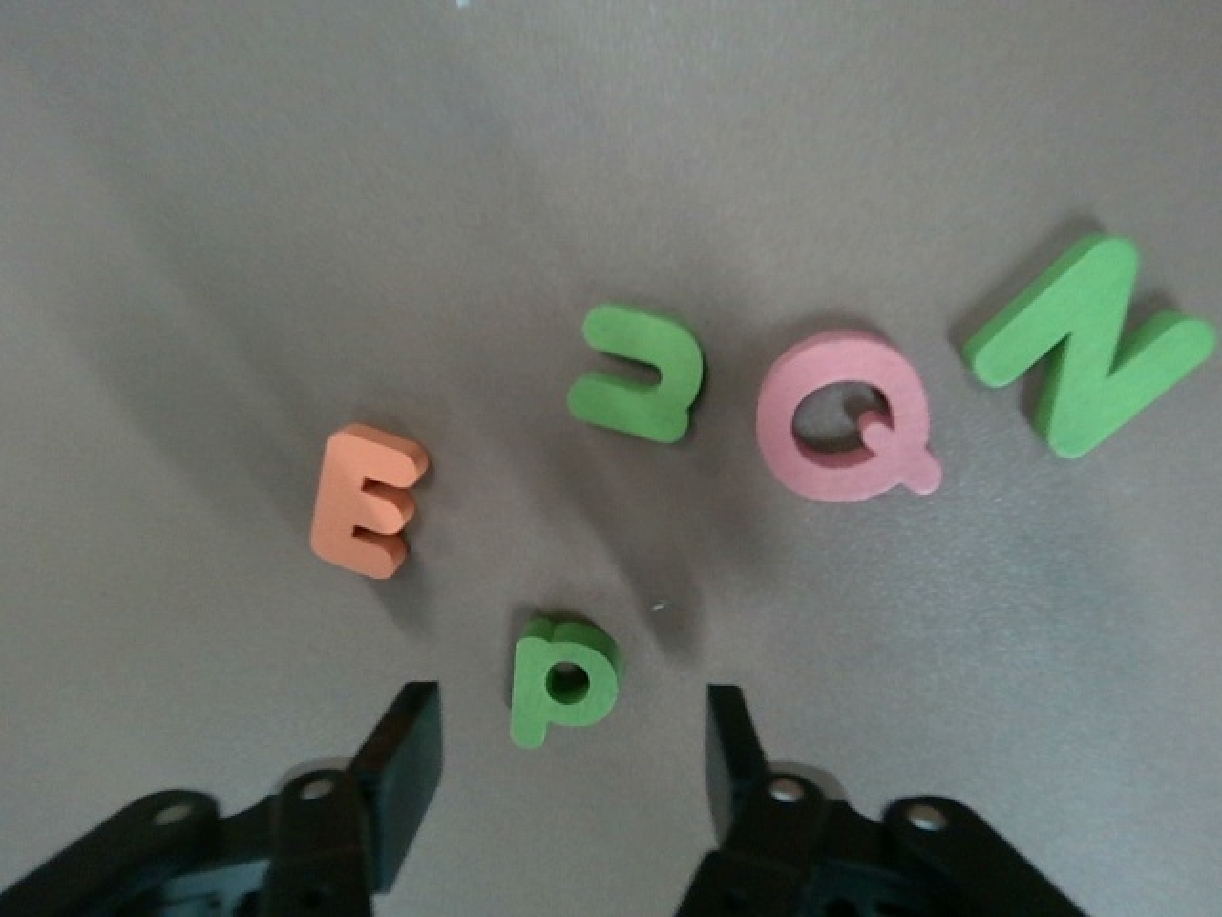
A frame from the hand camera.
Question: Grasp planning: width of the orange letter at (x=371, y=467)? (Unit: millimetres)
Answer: 20 mm

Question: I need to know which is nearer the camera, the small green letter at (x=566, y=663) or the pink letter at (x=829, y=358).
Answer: The pink letter

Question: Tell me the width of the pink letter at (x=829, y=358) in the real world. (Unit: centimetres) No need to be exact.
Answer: 3 cm

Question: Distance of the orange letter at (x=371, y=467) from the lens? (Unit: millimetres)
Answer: 157 mm

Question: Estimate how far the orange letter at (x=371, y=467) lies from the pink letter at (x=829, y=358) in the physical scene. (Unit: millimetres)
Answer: 96 mm

